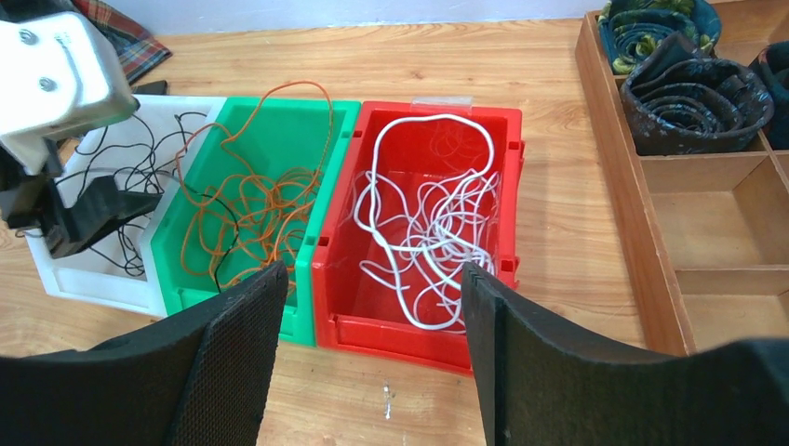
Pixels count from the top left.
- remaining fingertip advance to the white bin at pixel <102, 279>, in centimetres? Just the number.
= 8.3
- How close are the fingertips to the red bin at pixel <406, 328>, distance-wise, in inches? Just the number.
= 4.6
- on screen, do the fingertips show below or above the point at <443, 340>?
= above
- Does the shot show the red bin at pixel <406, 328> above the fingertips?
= no
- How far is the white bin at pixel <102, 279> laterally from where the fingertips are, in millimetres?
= 220 left
